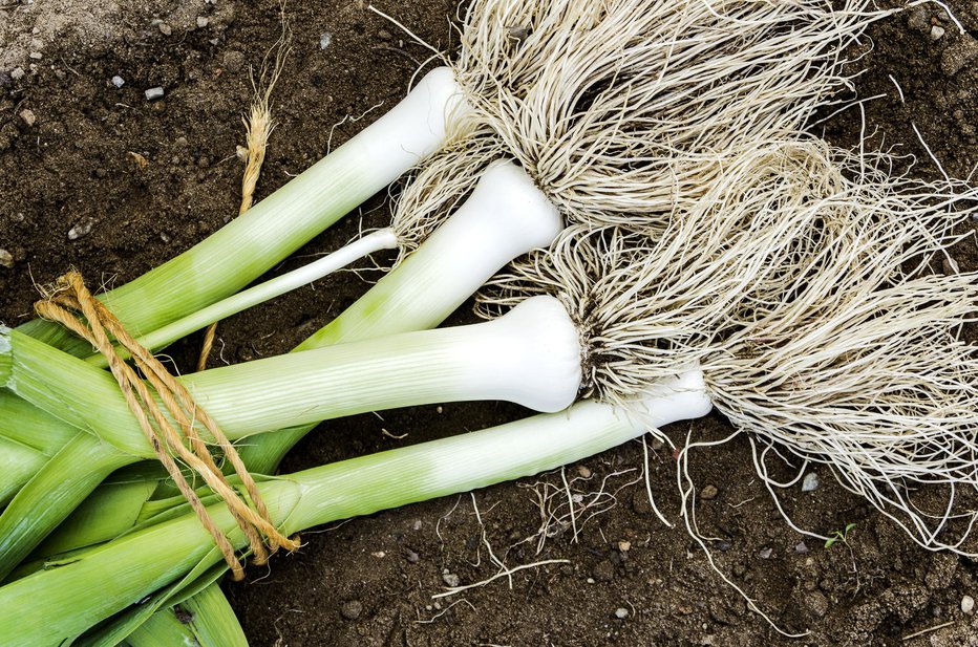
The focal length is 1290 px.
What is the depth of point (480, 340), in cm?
54.6
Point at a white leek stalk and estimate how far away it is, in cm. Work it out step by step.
Location: (282, 215)
Opposite edges: (71, 350), (462, 99)
Size in pixels = √((462 − 71)² + (350 − 99)²) = 465 px
Physical size ≈ 20.7 cm
Distance from the camera = focal length × physical size ÷ size in pixels = 1290 × 20.7 ÷ 465 = 57.4 cm
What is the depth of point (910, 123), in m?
0.598
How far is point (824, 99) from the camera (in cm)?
60.2
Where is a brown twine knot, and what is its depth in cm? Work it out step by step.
Location: (165, 422)
Opposite edges: (58, 279), (272, 552)
Size in pixels = √((272 − 58)² + (552 − 279)²) = 347 px
Physical size ≈ 14.0 cm
Distance from the camera = focal length × physical size ÷ size in pixels = 1290 × 14.0 ÷ 347 = 52.0 cm
